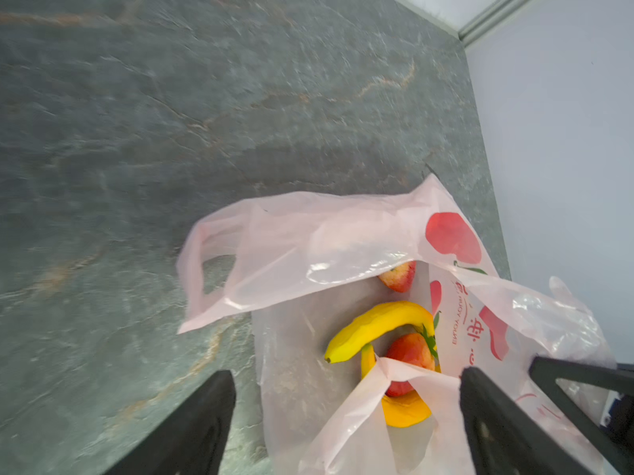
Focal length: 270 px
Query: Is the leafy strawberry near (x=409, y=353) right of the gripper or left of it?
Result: From what I can see, right.
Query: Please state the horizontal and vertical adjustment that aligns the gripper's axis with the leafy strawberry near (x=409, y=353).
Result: Move the gripper 8 centimetres to the right and 18 centimetres down.
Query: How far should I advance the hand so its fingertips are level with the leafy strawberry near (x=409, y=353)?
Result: About 16 centimetres along the axis.
